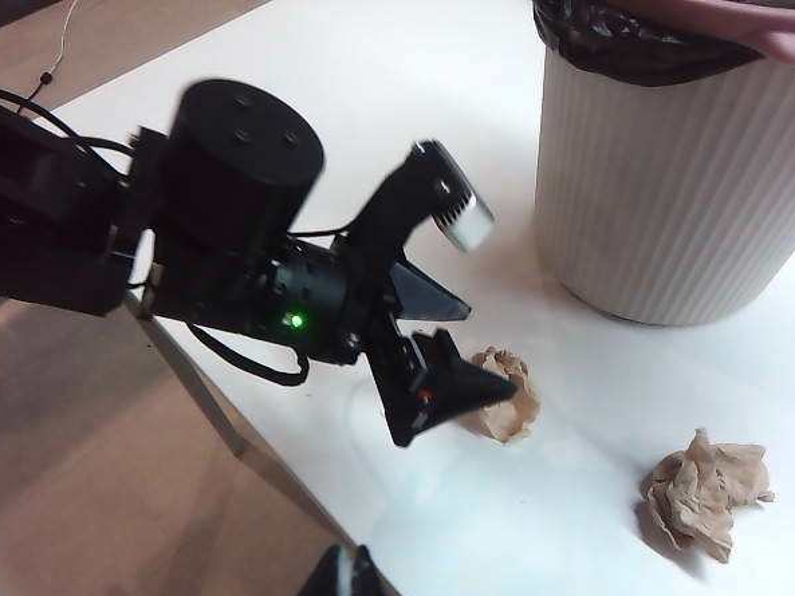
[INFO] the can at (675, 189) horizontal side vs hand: Right
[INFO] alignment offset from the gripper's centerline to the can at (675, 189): Right by 16 centimeters, down by 4 centimeters
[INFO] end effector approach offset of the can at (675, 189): 27 centimeters
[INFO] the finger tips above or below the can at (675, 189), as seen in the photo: Below
